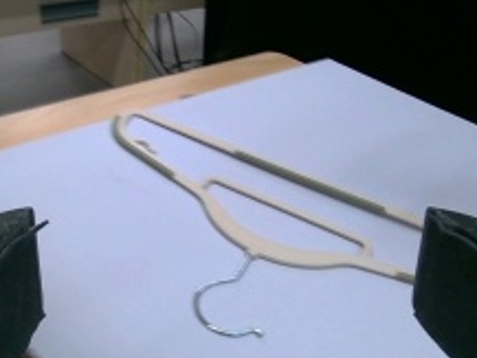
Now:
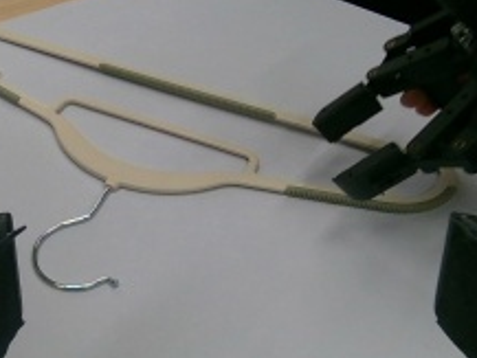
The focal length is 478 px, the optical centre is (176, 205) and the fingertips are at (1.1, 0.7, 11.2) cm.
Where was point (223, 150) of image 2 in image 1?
[341, 235]
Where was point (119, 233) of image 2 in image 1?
[261, 295]
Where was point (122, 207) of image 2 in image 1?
[261, 274]
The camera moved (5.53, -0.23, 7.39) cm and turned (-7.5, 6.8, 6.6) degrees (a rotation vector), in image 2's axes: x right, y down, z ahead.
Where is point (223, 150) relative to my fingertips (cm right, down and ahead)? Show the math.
Same point in image 1: (341, 235)
Lens distortion: small
Without the rotation = (341, 235) rotated by (7.5, -6.8, -6.6) degrees = (279, 157)
Disparity in x = 279 - 223 = 56 px
Pixels from centre = 279 - 176 = 103 px
Depth = (focal length * move right - pixels from centre * move ahead) / disparity = (478 * 5.53 - 103 * 7.39) / 56 = (2643.34 - 761.17) / 56 = 1882.17 / 56 = 33.6 cm
Right of the camera = (x - centre x) * depth / focal length = (223 - 176) * 33.6 / 478 = 3.3 cm
Down from the camera = (y - centre y) * depth / focal length = (150 - 205) * 33.6 / 478 = -3.9 cm
From the fingertips = (right, down, depth) - fingertips = (3.3, -3.9, 33.6) - (1.1, 0.7, 11.2) = (2.2, -4.6, 22.4) cm
Between the fingers? no
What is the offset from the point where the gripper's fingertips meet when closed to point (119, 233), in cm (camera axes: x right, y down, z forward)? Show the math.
Same point in image 1: (261, 295)
Lens distortion: small
Without the rotation = (261, 295) rotated by (7.5, -6.8, -6.6) degrees = (209, 224)
Disparity in x = 209 - 119 = 90 px
Pixels from centre = 209 - 176 = 33 px
Depth = (focal length * move right - pixels from centre * move ahead) / disparity = (478 * 5.53 - 33 * 7.39) / 90 = (2643.34 - 243.87) / 90 = 2399.47 / 90 = 26.7 cm
Right of the camera = (x - centre x) * depth / focal length = (119 - 176) * 26.7 / 478 = -3.2 cm
Down from the camera = (y - centre y) * depth / focal length = (233 - 205) * 26.7 / 478 = 1.6 cm
From the fingertips = (right, down, depth) - fingertips = (-3.2, 1.6, 26.7) - (1.1, 0.7, 11.2) = (-4.3, 0.9, 15.5) cm
Between the fingers? no
